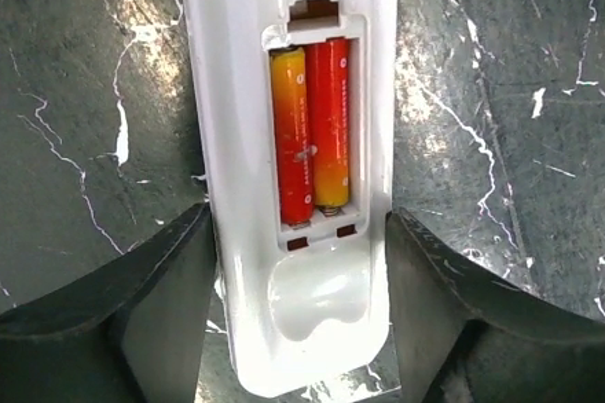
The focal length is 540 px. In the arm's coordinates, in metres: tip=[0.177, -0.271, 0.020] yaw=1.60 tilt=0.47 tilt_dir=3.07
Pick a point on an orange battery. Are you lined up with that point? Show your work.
Orange battery: at (286, 62)
Going straight down, the gripper lands at: (298, 216)
Error right in the picture: about -0.004 m
Error up in the picture: about 0.048 m
Picture right, in the arm's axes = (cos(yaw), sin(yaw)) = (cos(1.60), sin(1.60)) = (-0.029, 1.000)
Picture up, in the arm's axes = (-sin(yaw), cos(yaw)) = (-1.000, -0.029)
Move = error right * picture right + error up * picture up = -0.004 * (-0.029, 1.000) + 0.048 * (-1.000, -0.029) = (-0.048, -0.005) m
New position = tip + move = (0.177, -0.271) + (-0.048, -0.005) = (0.129, -0.276) m
Length of the move = sqrt((-0.048)^2 + (-0.005)^2) = 0.048 m
Lined up (within 0.02 m)? 0.048 >= 0.02, so no
